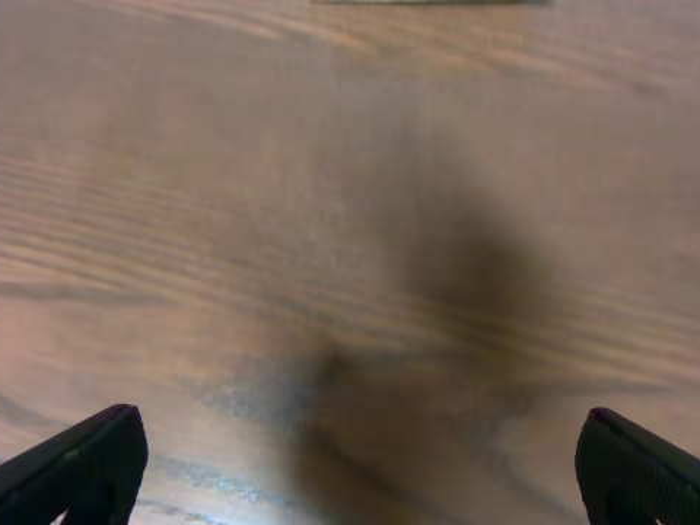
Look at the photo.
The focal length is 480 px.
The point at [343, 72] appears at a camera distance of 28.9 cm.
Of the point at [665, 129] and the point at [139, 301], the one sitting further away is the point at [665, 129].
The estimated distance from the point at [258, 139] to the point at [665, 129] is 24.1 cm.
The camera's distance to the point at [334, 264] comes out to 24.0 cm.
The point at [334, 264] and the point at [3, 82] sit about 22.9 cm from each other.
